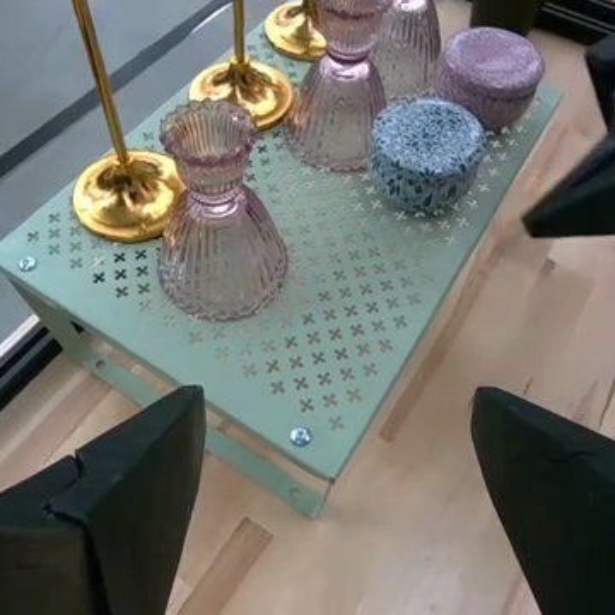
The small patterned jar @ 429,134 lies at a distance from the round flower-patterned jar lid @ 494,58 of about 8.2 centimetres.
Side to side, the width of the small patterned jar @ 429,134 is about 5.5 centimetres.
